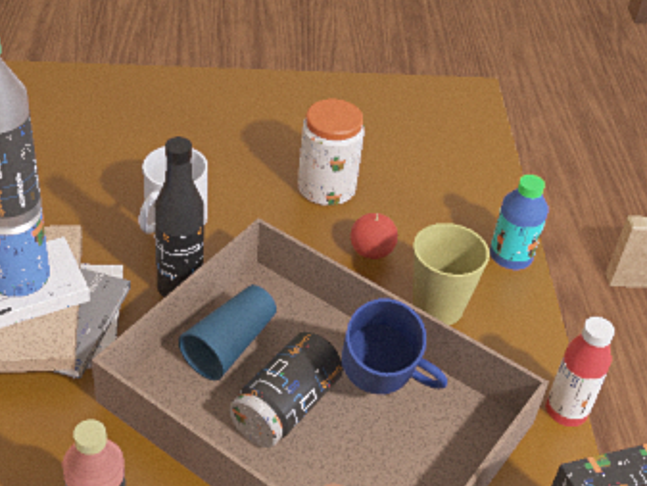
**Question:** Please compute the straight-line distance between the cup at x=452, y=258 and the mug at x=386, y=348. Report lengths in meters.
**Answer:** 0.18

**Question:** Please report the distance between the lens and the cup at x=452, y=258. Report lengths in meters.
**Answer:** 1.33

**Question:** Where along the depth axis is the point at x=455, y=187, counting from the camera (meters)?
**Answer:** 1.51

**Question:** What depth would a depth sensor at the camera report for the mug at x=386, y=348 (meters)?
**Answer:** 1.20

**Question:** What's the distance from my viewpoint to the jar at x=331, y=152 (meters)?
**Answer:** 1.39

**Question:** Pick the nearer of the point at x=23, y=362 and the point at x=381, y=121.
**Answer:** point at x=23, y=362

